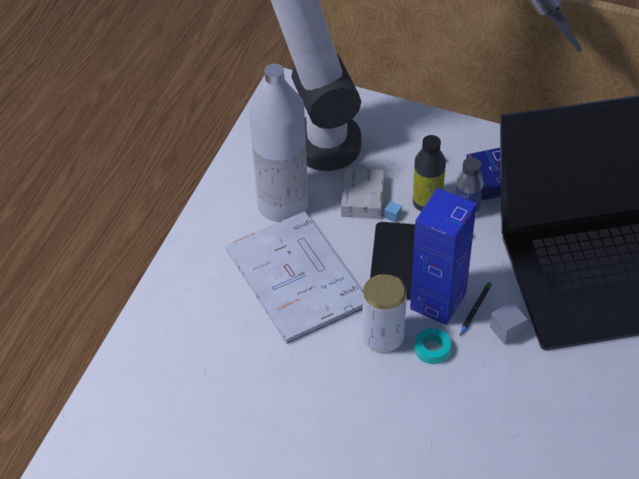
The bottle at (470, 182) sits 2.08 m from the camera.
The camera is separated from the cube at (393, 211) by 2.13 m.
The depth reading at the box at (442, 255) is 1.89 m.
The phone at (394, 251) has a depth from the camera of 2.10 m.
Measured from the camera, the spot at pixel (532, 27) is 2.40 m away.
